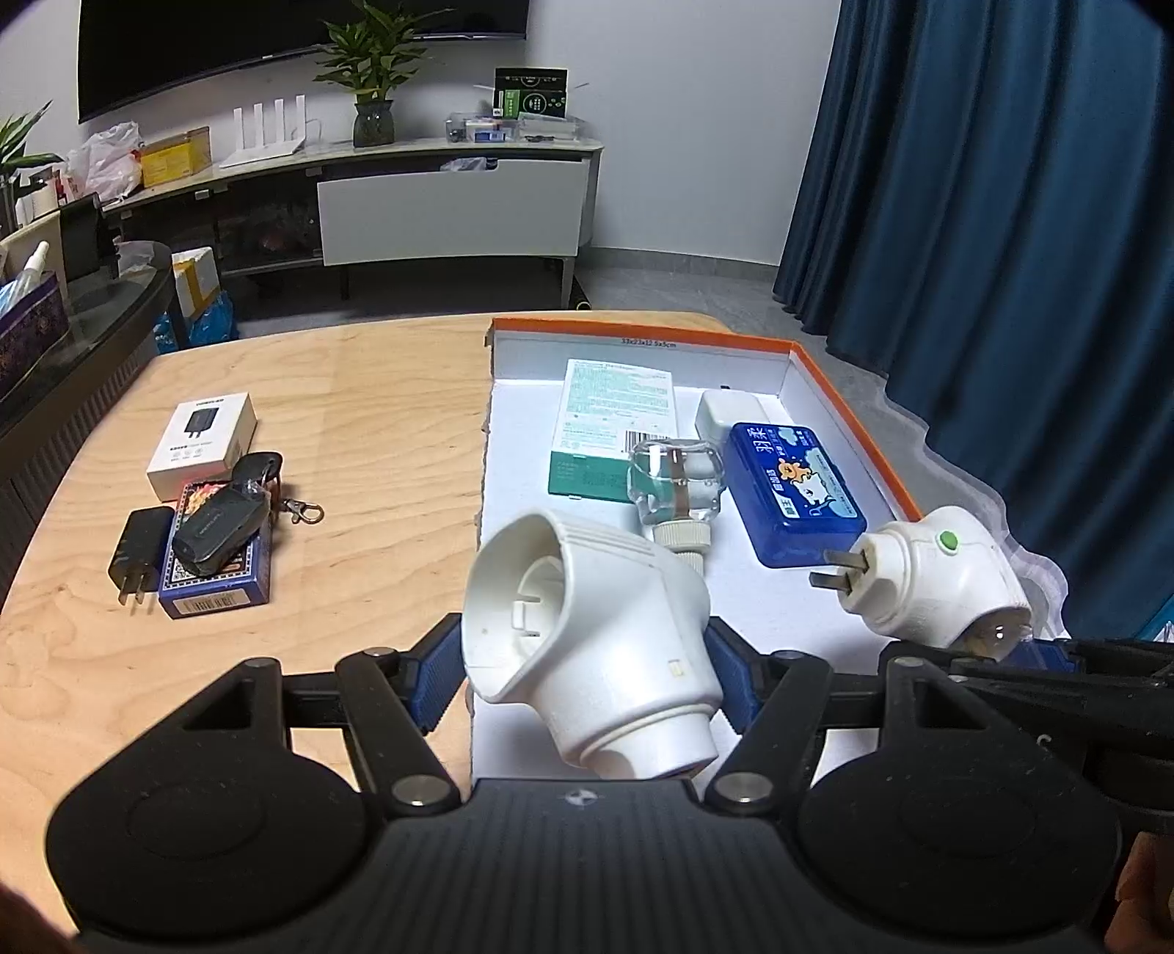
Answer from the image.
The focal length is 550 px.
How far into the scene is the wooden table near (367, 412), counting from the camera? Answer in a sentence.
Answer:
The estimated depth of the wooden table from the camera is 35.2 cm.
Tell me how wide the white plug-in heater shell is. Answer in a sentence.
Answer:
The true width of the white plug-in heater shell is 5.8 cm.
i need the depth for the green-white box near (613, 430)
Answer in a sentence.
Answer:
The green-white box near (613, 430) is at a depth of 30.2 cm.
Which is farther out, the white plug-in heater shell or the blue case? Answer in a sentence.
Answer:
From the camera's viewpoint, the farther of the white plug-in heater shell and the blue case is the blue case.
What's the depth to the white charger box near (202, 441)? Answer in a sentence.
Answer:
The white charger box near (202, 441) is at a depth of 27.6 cm.
